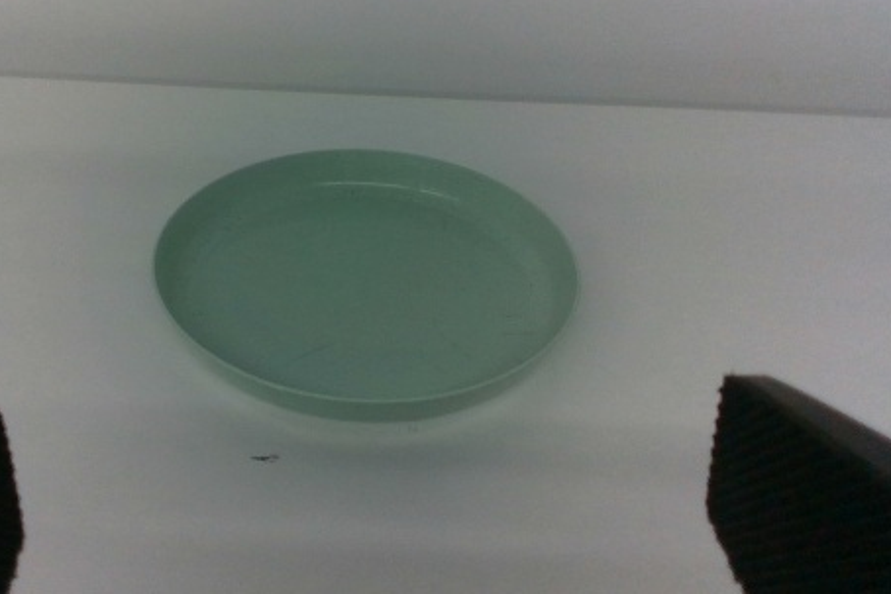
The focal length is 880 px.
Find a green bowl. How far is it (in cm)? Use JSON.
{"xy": [366, 277], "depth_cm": 41.7}
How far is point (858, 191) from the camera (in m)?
0.506
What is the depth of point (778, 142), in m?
0.557
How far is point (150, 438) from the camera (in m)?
0.331
